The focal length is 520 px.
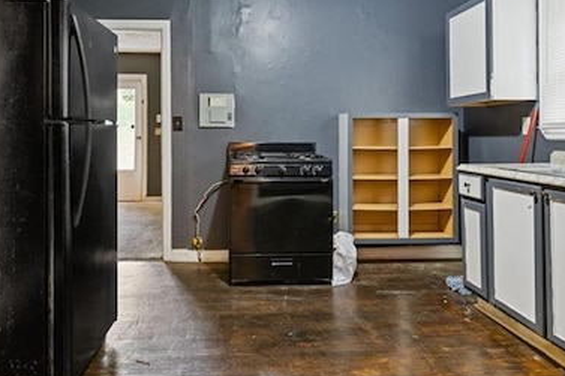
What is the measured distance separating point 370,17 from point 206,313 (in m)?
2.94

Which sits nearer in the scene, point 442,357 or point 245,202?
point 442,357

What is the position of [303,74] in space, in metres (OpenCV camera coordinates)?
(0.18, -1.00, 4.55)

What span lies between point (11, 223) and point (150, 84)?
676cm

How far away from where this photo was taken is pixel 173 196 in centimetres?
446

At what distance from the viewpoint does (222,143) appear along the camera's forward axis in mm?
4506

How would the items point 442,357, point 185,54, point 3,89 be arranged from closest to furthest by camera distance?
point 3,89
point 442,357
point 185,54

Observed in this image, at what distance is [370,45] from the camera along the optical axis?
4.62 m

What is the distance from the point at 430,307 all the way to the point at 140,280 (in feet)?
6.73

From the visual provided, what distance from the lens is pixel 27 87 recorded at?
1889 millimetres

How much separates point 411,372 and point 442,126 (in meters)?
2.71

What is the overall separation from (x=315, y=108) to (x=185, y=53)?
1.23 m

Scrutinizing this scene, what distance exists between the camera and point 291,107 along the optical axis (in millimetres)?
4567

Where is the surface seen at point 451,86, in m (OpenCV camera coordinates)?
(1.34, -0.82, 4.23)

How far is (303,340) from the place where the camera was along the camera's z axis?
9.13 ft

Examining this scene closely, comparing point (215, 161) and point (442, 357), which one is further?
point (215, 161)

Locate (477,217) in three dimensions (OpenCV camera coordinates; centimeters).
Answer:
(112, 17, 314)

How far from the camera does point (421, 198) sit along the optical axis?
470 cm

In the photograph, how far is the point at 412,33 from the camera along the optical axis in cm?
466

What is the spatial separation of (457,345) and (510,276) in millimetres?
453

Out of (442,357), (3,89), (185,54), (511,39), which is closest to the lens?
(3,89)

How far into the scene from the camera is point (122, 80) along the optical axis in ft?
26.9

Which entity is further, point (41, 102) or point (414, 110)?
point (414, 110)
